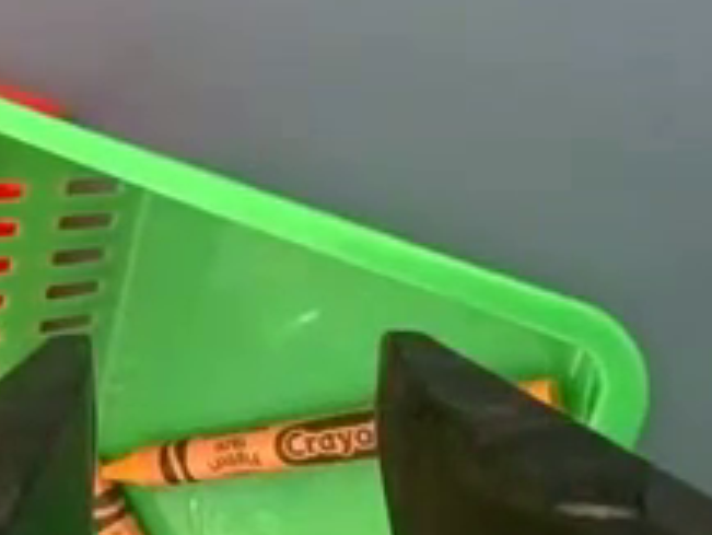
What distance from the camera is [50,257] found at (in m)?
0.193

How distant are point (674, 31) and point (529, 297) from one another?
0.064 meters

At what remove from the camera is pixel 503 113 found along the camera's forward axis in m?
0.180

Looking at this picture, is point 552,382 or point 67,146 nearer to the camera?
point 67,146

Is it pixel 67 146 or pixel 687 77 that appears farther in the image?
pixel 687 77

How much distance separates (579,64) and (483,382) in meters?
0.093

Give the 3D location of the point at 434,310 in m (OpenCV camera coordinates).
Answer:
(0.012, 0.007, 0.187)

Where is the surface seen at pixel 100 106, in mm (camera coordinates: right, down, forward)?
(-52, -33, 212)

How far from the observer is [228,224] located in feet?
0.659

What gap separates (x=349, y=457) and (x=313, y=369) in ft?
0.057

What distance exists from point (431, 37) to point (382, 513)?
0.084 m

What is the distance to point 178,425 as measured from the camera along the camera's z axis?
212 mm

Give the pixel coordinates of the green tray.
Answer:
[415,320]

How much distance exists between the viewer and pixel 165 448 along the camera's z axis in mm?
206

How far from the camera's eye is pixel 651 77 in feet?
0.558

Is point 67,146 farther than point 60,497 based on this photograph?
Yes

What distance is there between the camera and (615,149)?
6.84 inches

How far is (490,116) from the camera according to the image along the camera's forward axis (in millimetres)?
181
